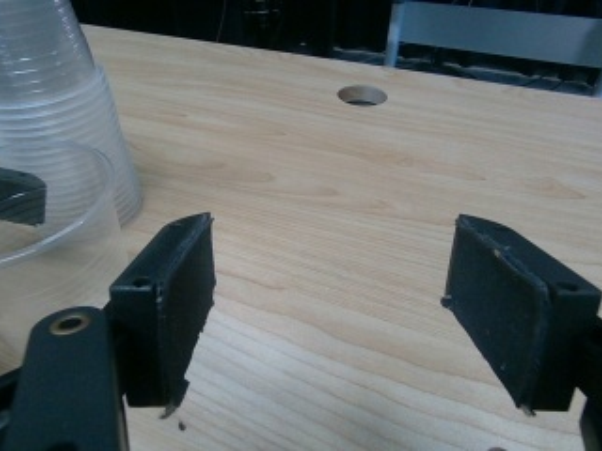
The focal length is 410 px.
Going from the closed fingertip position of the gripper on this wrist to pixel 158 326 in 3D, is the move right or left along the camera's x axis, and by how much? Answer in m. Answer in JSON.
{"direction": "left", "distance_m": 0.031}

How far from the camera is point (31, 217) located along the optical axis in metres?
0.200

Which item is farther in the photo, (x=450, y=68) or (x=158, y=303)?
(x=450, y=68)

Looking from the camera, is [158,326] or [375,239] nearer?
[158,326]

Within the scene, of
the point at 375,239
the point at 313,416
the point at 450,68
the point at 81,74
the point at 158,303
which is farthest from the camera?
the point at 450,68

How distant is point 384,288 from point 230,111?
241 mm

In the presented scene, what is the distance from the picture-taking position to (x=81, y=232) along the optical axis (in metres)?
0.160

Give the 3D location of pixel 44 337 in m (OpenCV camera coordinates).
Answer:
(-0.041, 0.018, 0.063)

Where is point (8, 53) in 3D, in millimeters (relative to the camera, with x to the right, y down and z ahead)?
(-134, -79, 182)

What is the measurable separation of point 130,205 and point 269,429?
16.5 centimetres

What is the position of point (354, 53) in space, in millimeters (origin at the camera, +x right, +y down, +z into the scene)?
(277, -893, 2121)

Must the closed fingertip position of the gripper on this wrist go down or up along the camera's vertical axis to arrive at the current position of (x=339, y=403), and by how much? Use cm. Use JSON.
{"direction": "down", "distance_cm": 7.2}

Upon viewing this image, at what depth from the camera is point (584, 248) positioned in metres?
0.255

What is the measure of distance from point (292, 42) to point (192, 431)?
213.6 cm

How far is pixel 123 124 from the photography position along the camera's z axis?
14.33 inches

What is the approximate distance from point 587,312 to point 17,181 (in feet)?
0.724

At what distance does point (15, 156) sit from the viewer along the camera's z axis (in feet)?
0.633

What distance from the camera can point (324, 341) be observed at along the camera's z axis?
0.663ft

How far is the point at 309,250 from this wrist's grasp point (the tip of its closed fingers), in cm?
13.6

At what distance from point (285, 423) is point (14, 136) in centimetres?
19.1

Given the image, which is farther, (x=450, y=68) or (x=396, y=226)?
(x=450, y=68)

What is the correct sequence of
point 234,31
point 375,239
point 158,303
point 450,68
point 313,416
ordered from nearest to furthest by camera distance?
point 158,303, point 313,416, point 375,239, point 234,31, point 450,68

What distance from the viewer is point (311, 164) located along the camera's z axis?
32.0cm

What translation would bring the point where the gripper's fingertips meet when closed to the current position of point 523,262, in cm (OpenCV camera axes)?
(3.5, 0.0, -3.7)

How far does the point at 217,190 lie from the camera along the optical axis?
0.957ft

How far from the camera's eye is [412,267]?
0.789ft

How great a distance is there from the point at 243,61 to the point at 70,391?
48.3 centimetres
